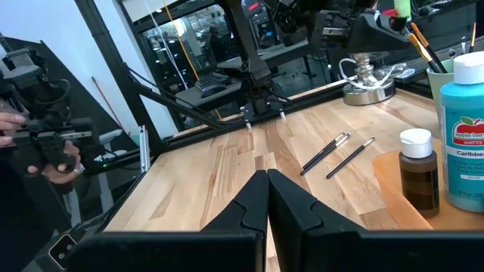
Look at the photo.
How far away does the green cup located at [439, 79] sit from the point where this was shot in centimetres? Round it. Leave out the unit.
36
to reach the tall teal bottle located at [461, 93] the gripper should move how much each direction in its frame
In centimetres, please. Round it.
18 to the right, then 1 up, then 12 forward
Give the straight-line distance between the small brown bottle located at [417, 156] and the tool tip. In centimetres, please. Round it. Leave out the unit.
21
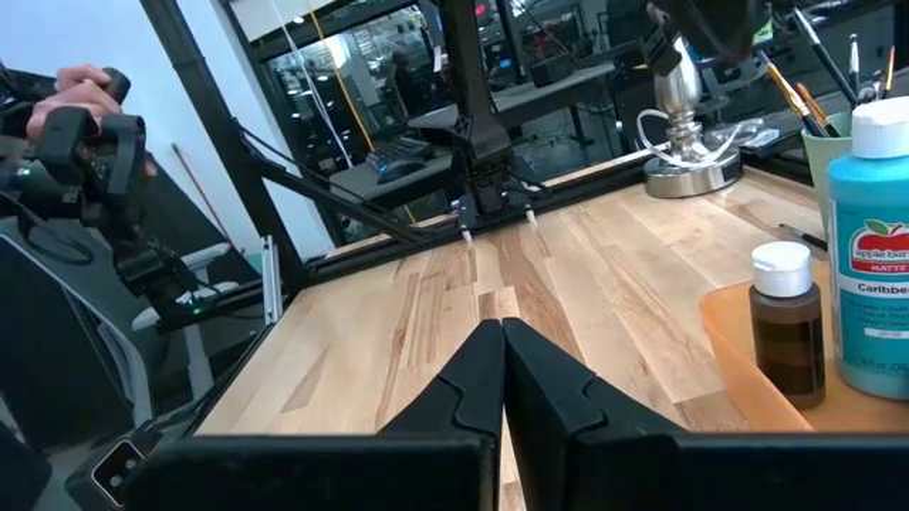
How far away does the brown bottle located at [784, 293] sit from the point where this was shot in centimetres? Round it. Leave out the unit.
25
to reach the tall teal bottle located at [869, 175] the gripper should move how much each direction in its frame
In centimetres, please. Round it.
18 to the right, then 2 up, then 12 forward
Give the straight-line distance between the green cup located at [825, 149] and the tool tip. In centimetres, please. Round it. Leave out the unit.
39
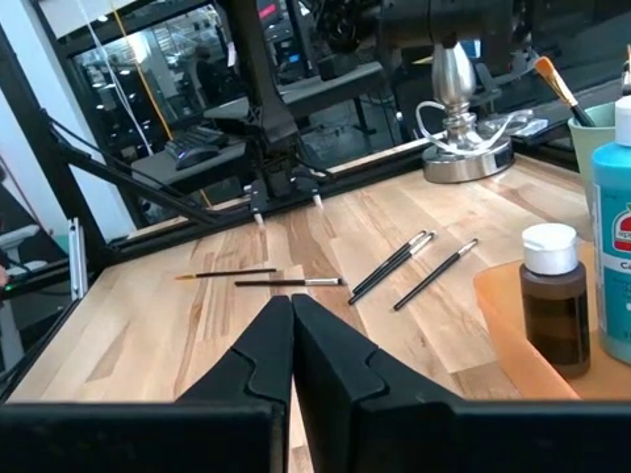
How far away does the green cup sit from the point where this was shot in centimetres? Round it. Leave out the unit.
36
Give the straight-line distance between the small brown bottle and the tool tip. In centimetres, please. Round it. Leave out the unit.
21
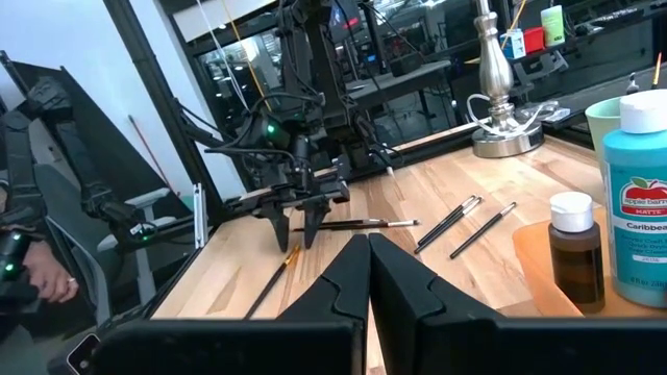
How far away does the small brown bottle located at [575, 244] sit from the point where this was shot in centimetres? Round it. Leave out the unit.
25
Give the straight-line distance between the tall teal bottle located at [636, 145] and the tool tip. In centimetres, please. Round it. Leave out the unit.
22
